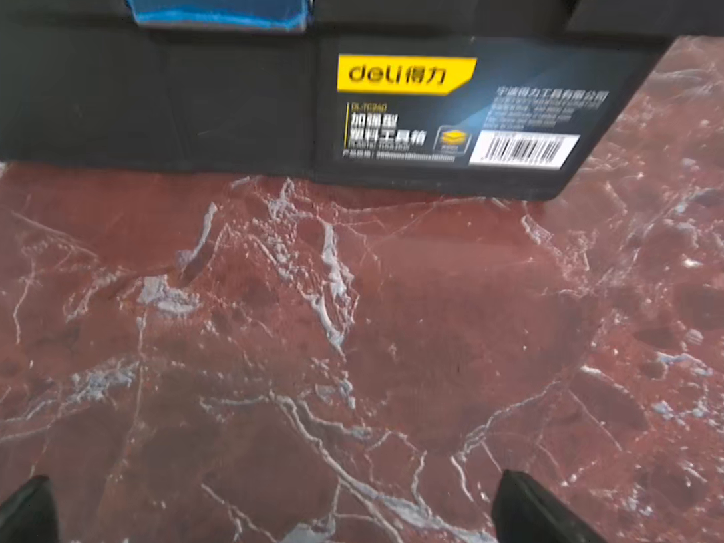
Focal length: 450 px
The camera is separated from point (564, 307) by 23.1 centimetres.
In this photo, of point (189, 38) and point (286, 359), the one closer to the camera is point (189, 38).
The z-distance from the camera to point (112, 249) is 21.5 centimetres.
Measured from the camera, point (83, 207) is 22.5 centimetres away.
